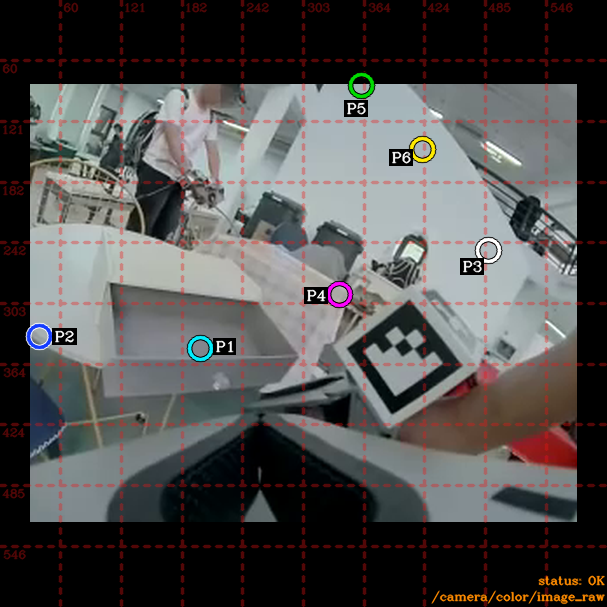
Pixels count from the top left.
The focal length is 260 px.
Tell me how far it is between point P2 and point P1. The distance is about 0.20 metres.
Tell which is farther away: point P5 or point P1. The more distant is point P5.
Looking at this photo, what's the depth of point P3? The camera is 3.50 metres from point P3.
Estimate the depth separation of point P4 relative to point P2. Point P4 is farther by 1.23 metres.
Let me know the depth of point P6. Somewhere near 3.34 metres.
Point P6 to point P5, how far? Close to 1.32 metres.
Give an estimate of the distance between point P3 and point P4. I'd say 3.33 metres.
